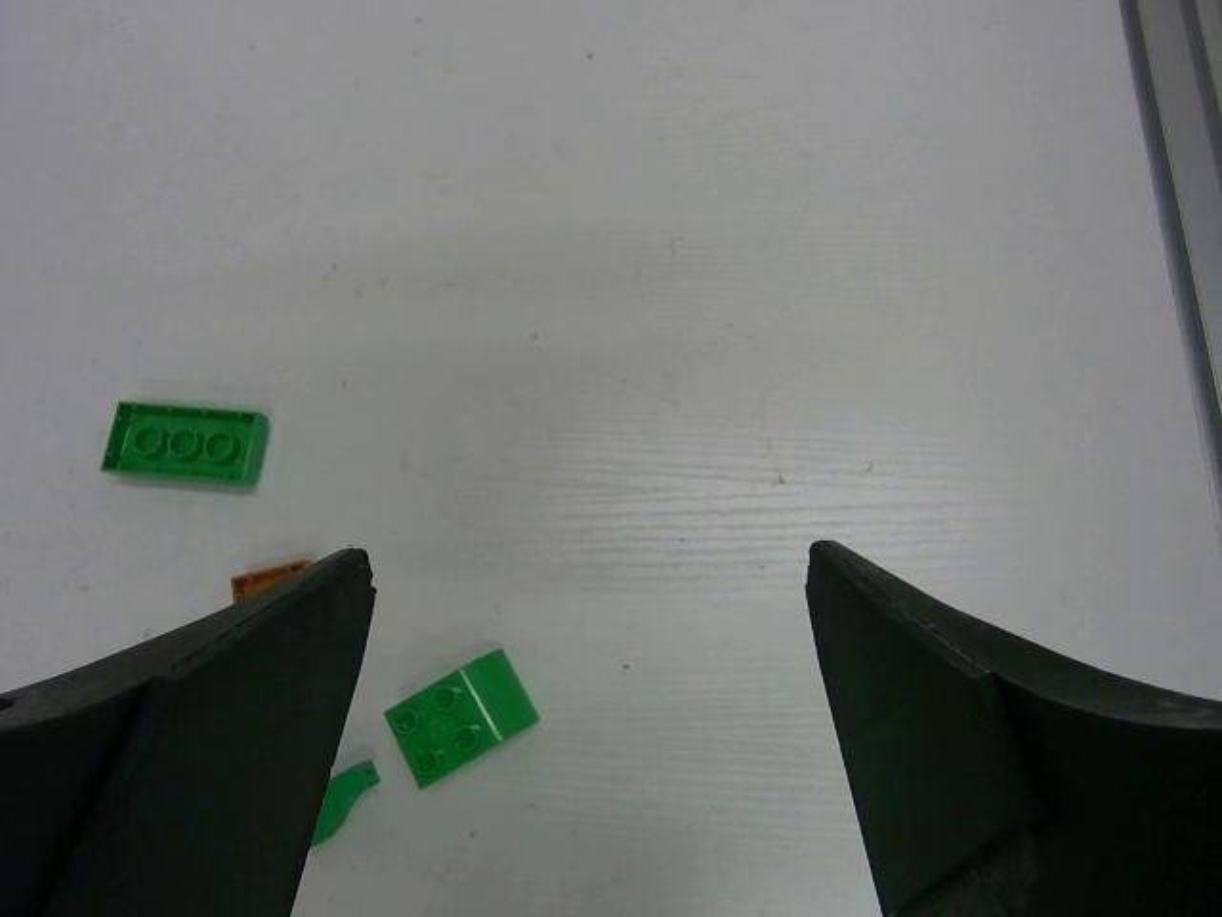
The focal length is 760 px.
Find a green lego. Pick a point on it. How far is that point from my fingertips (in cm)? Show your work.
Where the fingertips would meet: at (588, 561), depth ≈ 14.9 cm
Green lego: at (478, 707), depth ≈ 27.9 cm
Forward = object depth - fingertip depth = 27.9 - 14.9 = 13.0 cm
Right of the fingertips ≈ -4.5 cm
Down from the fingertips ≈ 7.1 cm
Distance = √(forward² + right² + down²) = √(13.0² + (-4.5)² + 7.1²) = 15.5 cm
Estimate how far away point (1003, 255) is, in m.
0.340
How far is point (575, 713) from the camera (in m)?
0.295
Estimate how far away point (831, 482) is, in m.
0.315
